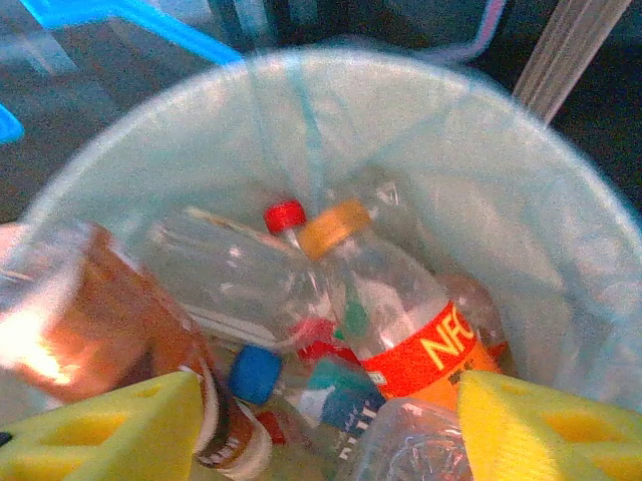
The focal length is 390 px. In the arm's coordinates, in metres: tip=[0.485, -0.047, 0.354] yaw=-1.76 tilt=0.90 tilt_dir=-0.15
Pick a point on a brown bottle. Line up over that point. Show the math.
Brown bottle: pixel (105, 332)
Where the gripper would land: (343, 412)
Gap right in the image ≈ -0.082 m
Gap up in the image ≈ 0.024 m
Image right, in the arm's axes = (cos(yaw), sin(yaw)) = (cos(-1.76), sin(-1.76)) = (-0.188, -0.982)
Image up, in the arm's axes = (-sin(yaw), cos(yaw)) = (0.982, -0.188)
Move = gap right × image right + gap up × image up = -0.082 × (-0.188, -0.982) + 0.024 × (0.982, -0.188) = (0.039, 0.076) m
Goal = tip + move = (0.485, -0.047) + (0.039, 0.076) = (0.524, 0.029) m
Distance to move = √(0.039² + 0.076²) = 0.085 m
Lined up before moving (within 0.02 m)? 0.085 ≥ 0.02, so no
